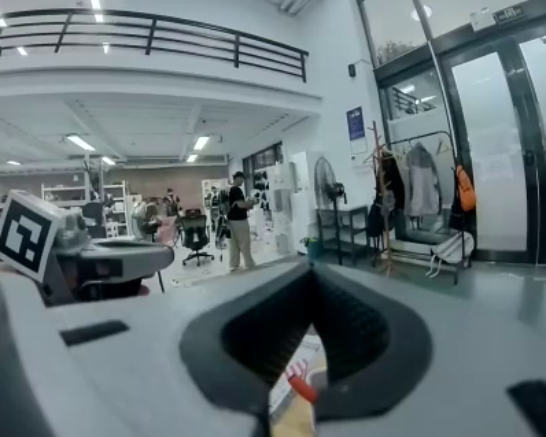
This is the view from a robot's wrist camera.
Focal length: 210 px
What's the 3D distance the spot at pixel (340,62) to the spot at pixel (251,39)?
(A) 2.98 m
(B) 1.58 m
B
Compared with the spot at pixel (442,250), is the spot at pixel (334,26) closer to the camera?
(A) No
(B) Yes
A
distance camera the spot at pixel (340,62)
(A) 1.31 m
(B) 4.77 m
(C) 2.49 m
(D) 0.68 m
C
